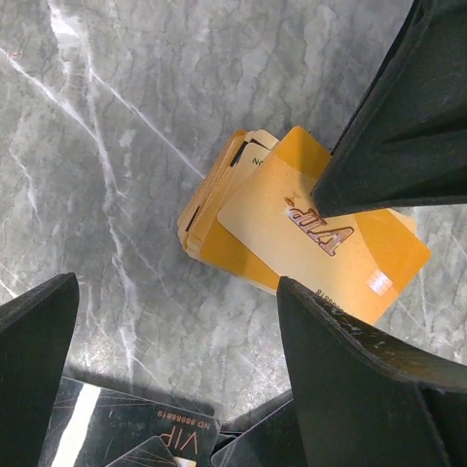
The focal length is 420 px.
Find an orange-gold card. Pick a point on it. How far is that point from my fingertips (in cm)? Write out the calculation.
Where the fingertips would meet: at (176, 285), depth ~ 14.9 cm
Orange-gold card: at (353, 255), depth ~ 18.4 cm
Forward = object depth - fingertip depth = 18.4 - 14.9 = 3.5 cm
Right of the fingertips ~ 7.7 cm
Down from the fingertips ~ -0.9 cm
Straight-line distance = sqrt(forward**2 + right**2 + down**2) = sqrt(3.5**2 + 7.7**2 + (-0.9)**2) = 8.5 cm
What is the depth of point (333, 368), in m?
0.092
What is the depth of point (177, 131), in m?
0.191
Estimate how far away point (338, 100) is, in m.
0.198
